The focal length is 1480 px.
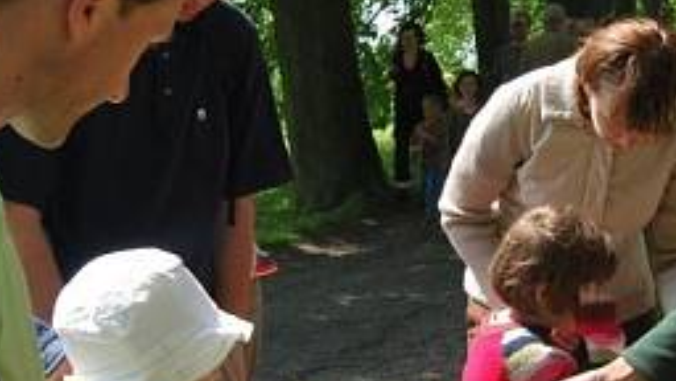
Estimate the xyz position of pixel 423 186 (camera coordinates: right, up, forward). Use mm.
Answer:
(720, 34, 12449)

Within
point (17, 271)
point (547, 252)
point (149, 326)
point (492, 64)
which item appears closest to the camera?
point (17, 271)

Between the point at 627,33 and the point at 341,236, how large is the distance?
8.14 metres

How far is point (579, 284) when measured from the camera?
288 centimetres

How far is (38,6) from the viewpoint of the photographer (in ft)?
4.25

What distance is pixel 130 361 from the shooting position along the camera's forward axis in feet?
6.86

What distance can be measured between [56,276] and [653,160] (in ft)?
4.88

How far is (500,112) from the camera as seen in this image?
3449 mm

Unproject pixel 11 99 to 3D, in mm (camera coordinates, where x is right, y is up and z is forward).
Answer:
(-279, 78, 1318)

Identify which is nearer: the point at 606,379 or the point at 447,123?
the point at 606,379

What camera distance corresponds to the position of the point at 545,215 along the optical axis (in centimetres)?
290

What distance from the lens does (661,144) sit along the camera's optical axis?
3522 millimetres

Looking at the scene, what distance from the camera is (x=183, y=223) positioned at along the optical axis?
3.04 m

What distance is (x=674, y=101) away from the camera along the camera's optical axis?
3213 millimetres

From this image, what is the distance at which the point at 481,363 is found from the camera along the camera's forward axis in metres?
2.83

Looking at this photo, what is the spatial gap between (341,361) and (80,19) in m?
6.20

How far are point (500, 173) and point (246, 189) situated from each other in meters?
0.64

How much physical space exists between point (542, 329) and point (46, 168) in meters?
1.00

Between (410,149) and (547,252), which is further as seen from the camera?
(410,149)

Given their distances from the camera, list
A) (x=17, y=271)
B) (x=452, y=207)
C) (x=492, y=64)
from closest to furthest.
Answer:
(x=17, y=271) < (x=452, y=207) < (x=492, y=64)

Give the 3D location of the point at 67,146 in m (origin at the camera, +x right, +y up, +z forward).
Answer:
(-0.51, 0.08, 2.87)

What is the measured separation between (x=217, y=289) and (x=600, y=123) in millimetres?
911

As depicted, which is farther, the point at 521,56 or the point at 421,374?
the point at 521,56
